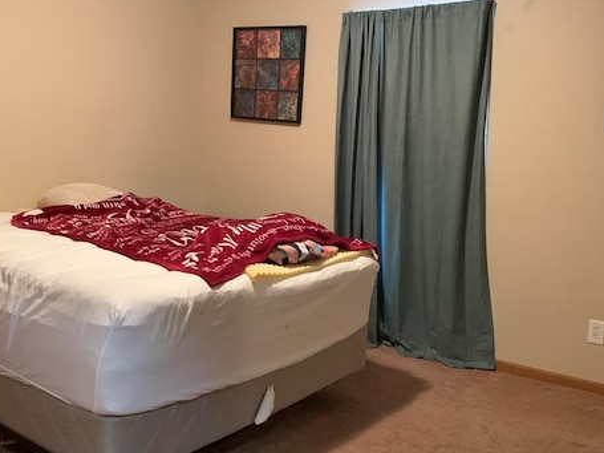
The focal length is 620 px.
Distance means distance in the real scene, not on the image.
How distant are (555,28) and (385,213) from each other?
1.29 metres

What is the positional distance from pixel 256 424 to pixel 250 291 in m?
0.60

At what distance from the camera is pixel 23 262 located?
6.88ft

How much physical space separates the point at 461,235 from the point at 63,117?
2359 mm

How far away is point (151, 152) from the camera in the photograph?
4169 mm

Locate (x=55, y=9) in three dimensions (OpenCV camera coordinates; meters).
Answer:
(-1.38, -1.21, 3.55)

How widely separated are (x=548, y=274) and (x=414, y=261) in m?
0.73

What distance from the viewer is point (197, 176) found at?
451cm

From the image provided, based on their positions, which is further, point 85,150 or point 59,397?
point 85,150

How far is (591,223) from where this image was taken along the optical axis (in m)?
2.96

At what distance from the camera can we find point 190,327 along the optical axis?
1908mm

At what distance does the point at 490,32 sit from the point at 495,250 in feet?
3.70

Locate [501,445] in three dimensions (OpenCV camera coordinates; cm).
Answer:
(80, 88, 248)

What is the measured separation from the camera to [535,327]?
3.18 m

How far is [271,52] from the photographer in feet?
13.2

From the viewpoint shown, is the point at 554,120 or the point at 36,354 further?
the point at 554,120

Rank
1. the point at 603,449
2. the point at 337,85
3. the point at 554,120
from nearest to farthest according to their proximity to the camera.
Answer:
the point at 603,449 < the point at 554,120 < the point at 337,85

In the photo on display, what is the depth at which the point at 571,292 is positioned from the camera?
3.06 m

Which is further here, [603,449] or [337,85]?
[337,85]

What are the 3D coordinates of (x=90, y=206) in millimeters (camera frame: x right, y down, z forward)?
(-1019, -96, 3058)

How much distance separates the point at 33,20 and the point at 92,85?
1.56ft

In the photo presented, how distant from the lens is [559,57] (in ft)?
9.81

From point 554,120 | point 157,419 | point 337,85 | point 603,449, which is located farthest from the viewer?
point 337,85
